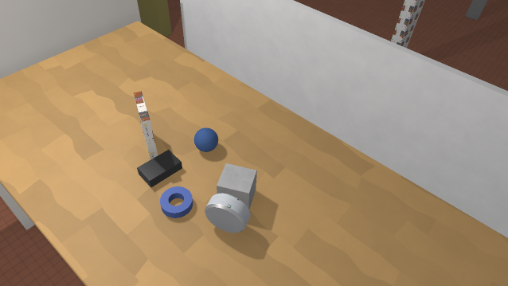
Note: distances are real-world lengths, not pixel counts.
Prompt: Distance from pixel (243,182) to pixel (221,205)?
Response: about 8 centimeters

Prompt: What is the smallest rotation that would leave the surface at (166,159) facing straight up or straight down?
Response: about 0°

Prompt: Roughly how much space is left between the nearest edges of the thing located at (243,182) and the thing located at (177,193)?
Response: about 5 centimeters

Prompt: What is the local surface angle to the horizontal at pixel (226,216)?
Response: about 90°

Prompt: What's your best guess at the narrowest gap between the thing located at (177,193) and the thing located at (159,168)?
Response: about 4 centimeters

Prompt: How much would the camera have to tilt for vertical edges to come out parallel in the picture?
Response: about 46°

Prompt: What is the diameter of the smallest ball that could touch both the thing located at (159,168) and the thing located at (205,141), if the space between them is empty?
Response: about 5 centimeters

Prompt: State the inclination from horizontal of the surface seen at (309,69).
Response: about 90°

